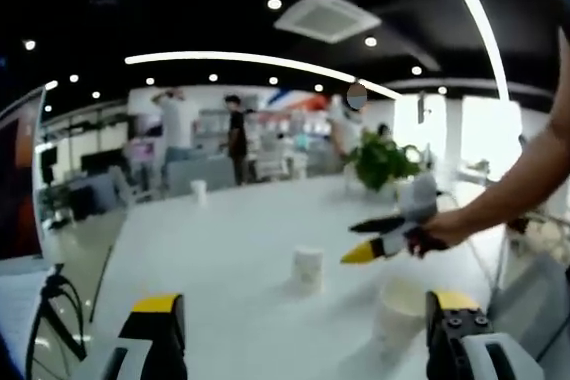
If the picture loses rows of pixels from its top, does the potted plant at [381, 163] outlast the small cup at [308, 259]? no
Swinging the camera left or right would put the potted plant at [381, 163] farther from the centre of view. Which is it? left
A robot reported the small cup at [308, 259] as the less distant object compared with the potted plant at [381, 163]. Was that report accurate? yes
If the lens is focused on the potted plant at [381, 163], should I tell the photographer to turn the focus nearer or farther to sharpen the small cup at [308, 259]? nearer
